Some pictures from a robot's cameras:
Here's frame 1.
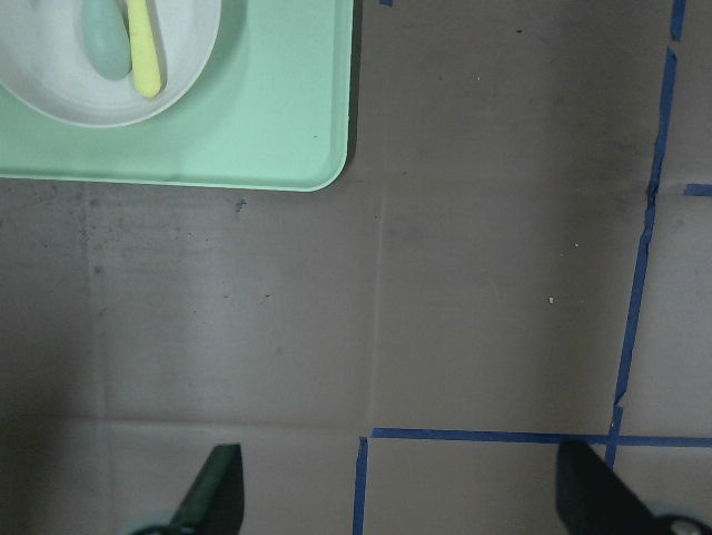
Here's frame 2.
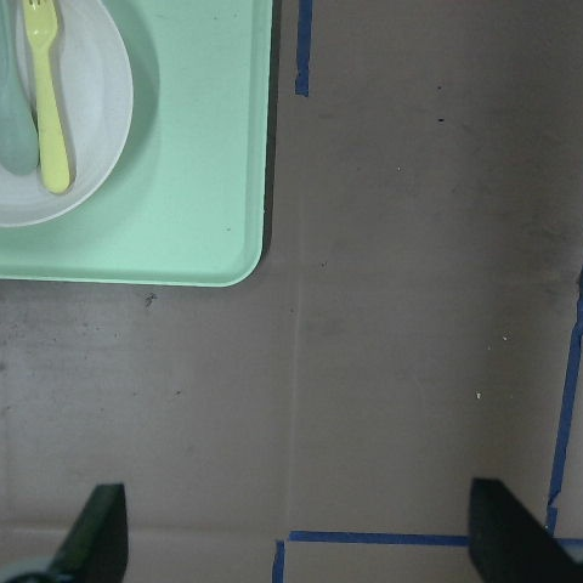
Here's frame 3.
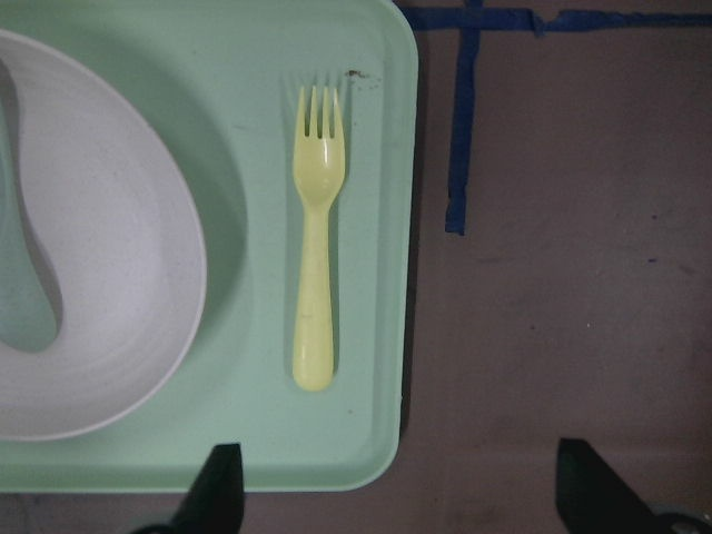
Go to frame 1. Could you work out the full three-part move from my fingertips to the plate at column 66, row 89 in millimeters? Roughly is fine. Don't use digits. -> left two hundred fifty-three millimetres, up one hundred seventy-six millimetres, forward two hundred seventy-six millimetres
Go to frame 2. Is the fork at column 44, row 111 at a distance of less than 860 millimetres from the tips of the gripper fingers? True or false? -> true
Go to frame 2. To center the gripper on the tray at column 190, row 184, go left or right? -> left
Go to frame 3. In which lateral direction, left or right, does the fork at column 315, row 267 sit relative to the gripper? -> left
